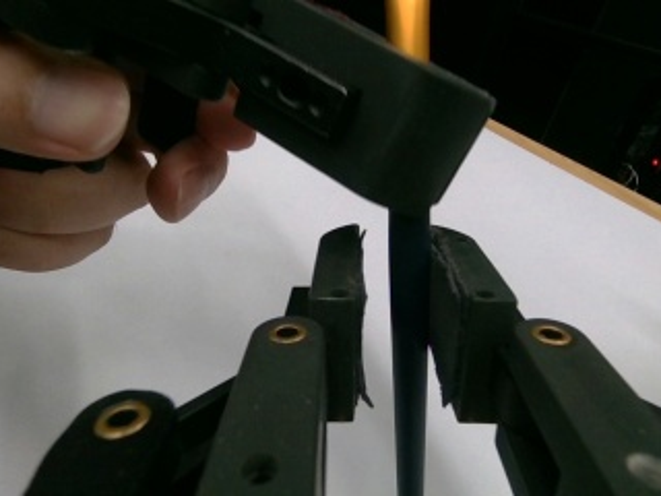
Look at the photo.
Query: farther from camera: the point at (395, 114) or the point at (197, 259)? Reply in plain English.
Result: That would be the point at (197, 259).
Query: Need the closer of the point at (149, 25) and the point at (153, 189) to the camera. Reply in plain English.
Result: The point at (149, 25) sits closer.
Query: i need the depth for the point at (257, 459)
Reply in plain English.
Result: Somewhere near 4.8 centimetres.
